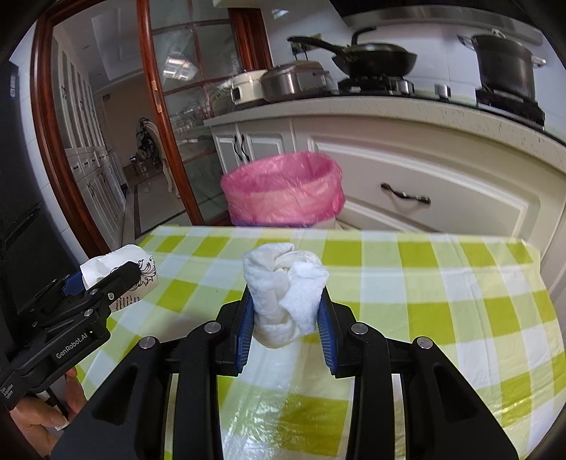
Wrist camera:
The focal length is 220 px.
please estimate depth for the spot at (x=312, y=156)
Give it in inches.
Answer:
About 19.3 in.
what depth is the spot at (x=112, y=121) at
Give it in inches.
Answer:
About 127.3 in.
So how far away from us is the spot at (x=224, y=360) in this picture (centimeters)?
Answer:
About 6.4 cm.
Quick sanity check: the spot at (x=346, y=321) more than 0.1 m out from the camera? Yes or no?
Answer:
No.
